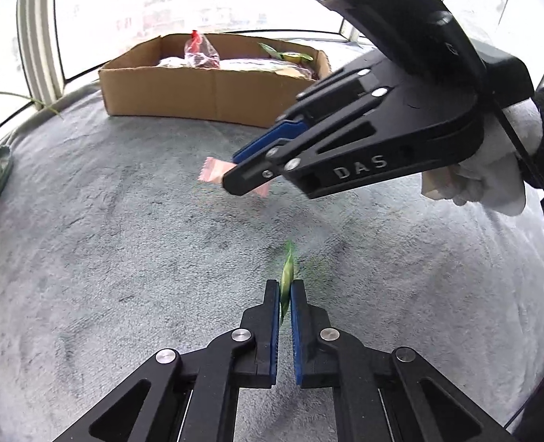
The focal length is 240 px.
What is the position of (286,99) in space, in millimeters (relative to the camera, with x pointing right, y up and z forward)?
(12, 111, 205)

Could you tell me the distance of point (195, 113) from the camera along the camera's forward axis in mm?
226

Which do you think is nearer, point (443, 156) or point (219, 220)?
point (443, 156)

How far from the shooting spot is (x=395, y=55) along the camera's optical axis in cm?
6.7

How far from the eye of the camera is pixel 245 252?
0.155 metres

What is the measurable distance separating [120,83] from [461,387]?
410mm

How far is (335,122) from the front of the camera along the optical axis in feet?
0.315

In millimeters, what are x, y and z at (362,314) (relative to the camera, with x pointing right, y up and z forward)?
(57, -59, 138)

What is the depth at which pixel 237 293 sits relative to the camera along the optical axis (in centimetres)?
13.8

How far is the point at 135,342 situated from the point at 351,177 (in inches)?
5.46

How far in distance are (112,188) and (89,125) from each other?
137 millimetres

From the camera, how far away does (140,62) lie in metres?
0.253

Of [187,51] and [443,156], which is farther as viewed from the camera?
[187,51]

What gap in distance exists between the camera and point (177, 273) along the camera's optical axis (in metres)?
0.140

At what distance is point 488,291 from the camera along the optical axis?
6.13 inches

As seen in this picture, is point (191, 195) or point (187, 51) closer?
point (191, 195)
